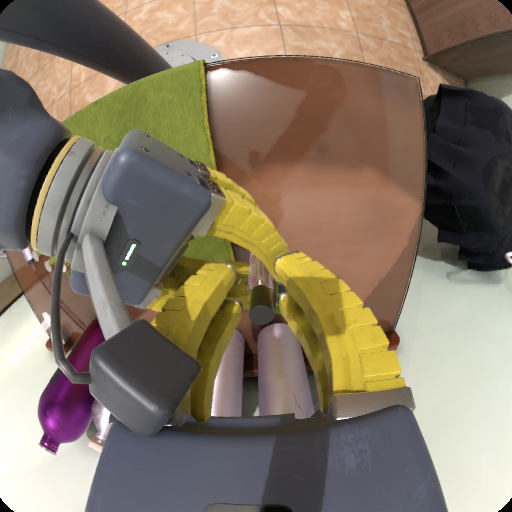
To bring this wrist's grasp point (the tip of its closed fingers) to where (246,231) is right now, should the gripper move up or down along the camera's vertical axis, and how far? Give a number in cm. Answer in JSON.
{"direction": "up", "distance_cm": 3.6}

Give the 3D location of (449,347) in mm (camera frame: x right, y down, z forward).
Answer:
(377, 178, 263)

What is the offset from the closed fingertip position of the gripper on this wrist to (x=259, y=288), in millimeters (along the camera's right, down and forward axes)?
(1, 1, 10)

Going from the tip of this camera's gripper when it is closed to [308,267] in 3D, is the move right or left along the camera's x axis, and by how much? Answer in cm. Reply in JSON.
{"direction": "right", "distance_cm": 2.8}

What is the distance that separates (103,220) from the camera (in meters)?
0.070

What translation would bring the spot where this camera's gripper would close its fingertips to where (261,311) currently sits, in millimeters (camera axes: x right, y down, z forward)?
(3, 14, -7)

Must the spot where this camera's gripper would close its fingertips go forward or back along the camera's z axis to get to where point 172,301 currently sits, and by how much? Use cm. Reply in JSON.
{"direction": "back", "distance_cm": 4.3}

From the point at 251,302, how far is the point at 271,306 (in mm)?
14

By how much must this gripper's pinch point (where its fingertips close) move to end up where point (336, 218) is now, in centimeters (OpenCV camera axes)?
(9.2, -6.6, 8.6)

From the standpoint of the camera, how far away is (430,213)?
0.425 metres

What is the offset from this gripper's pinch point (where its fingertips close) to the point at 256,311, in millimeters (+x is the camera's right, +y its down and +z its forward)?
(-1, 14, -7)

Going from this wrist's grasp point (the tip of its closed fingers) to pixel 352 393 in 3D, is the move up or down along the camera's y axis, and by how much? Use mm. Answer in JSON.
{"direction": "down", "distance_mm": 16}

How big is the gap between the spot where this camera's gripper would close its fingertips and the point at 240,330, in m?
0.183

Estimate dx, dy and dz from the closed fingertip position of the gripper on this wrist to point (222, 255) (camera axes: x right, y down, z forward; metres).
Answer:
(-0.040, -0.023, 0.098)

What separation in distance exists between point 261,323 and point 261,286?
0.093 ft

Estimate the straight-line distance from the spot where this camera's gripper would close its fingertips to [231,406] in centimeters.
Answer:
14.7

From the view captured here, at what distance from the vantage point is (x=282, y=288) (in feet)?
0.870

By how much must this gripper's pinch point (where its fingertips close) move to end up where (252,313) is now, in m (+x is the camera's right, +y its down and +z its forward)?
(-0.003, 0.016, -0.007)

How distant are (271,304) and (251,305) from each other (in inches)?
0.54

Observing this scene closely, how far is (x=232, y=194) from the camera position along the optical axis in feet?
0.364
